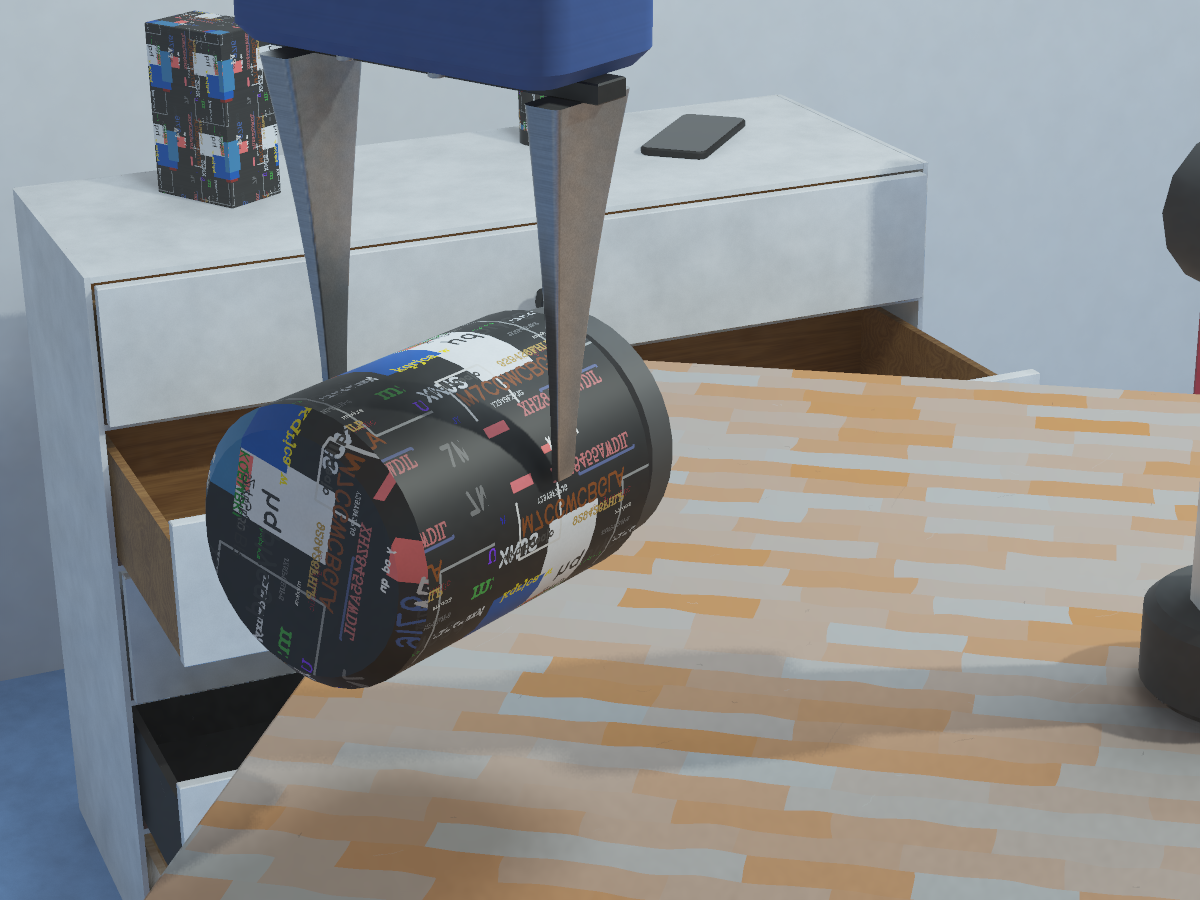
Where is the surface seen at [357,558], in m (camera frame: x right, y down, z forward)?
(-0.069, 0.031, 0.693)

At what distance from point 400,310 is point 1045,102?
1265 mm

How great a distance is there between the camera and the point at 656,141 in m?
2.386

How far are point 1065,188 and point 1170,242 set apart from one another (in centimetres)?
237.8

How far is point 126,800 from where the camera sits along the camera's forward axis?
89.02 inches

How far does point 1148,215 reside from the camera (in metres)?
3.247

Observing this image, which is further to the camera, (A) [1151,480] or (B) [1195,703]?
(A) [1151,480]

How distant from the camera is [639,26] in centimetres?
67.9

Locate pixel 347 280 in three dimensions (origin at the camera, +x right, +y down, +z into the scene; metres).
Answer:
(-0.079, -0.053, 0.764)

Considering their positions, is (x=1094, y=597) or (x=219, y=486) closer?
(x=219, y=486)

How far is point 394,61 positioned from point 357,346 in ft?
4.813

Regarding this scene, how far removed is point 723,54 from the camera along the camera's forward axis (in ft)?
9.554

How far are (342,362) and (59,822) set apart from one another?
185.3 cm

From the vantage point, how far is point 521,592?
736 millimetres

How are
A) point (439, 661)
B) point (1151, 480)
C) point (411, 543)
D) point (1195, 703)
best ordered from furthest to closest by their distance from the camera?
point (1151, 480), point (439, 661), point (1195, 703), point (411, 543)

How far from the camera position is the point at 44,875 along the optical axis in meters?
2.420

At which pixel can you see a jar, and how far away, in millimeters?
(428, 495), 689 millimeters

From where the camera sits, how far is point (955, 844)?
2.612 ft
